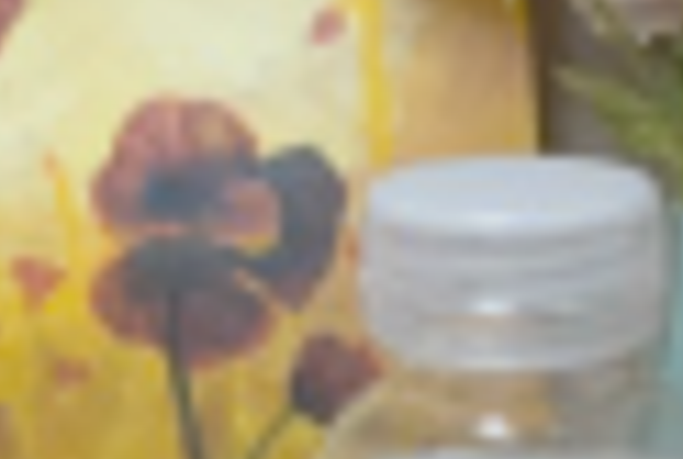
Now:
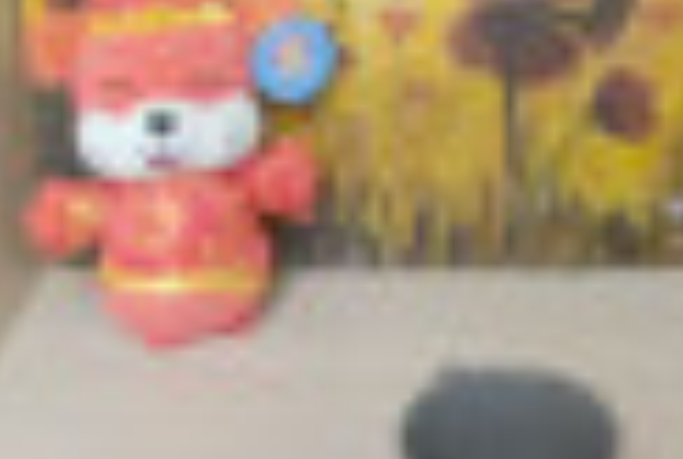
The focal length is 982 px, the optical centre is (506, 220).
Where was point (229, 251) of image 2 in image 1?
out of view
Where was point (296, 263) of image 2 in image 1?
out of view
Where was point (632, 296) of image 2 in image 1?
out of view
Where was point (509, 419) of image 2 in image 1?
out of view
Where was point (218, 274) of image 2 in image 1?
out of view
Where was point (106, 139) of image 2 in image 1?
out of view
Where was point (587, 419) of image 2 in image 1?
out of view
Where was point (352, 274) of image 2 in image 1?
out of view
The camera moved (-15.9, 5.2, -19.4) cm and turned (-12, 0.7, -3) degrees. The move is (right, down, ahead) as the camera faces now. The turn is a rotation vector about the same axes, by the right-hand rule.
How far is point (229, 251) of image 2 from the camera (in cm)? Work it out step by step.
Same point in image 1: out of view, so can't triangulate
Depth by eye: about 57.3 cm
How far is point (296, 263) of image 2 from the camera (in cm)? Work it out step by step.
Same point in image 1: out of view, so can't triangulate
Depth by eye: about 66.4 cm
